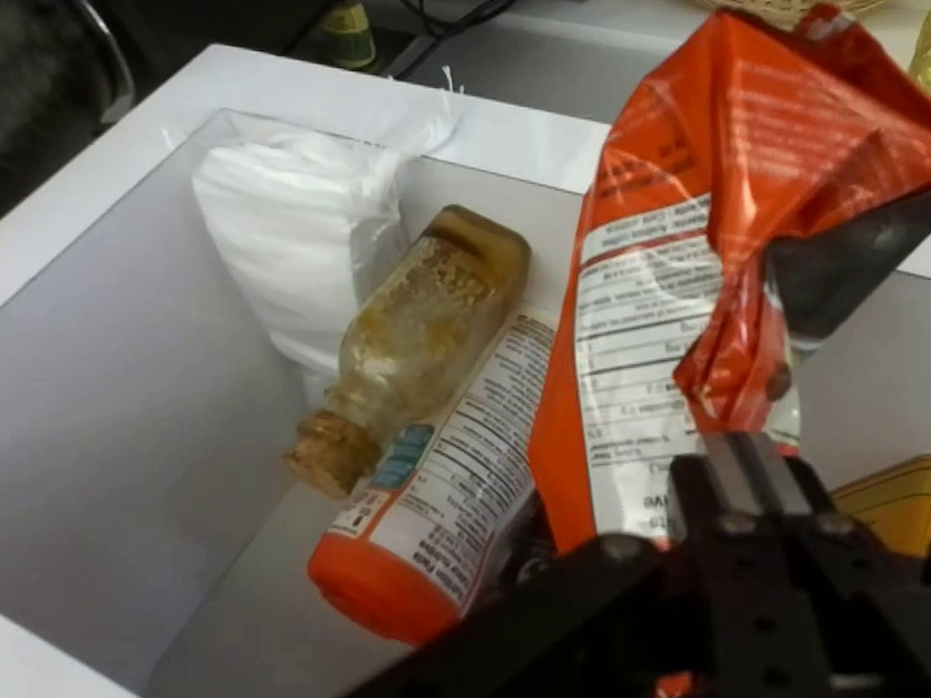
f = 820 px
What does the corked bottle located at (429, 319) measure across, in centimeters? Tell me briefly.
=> Looks like 4.6 cm.
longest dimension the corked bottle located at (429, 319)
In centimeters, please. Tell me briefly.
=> Estimated 12.4 cm.
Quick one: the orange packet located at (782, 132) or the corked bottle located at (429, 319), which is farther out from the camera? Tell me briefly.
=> The corked bottle, it's more distant.
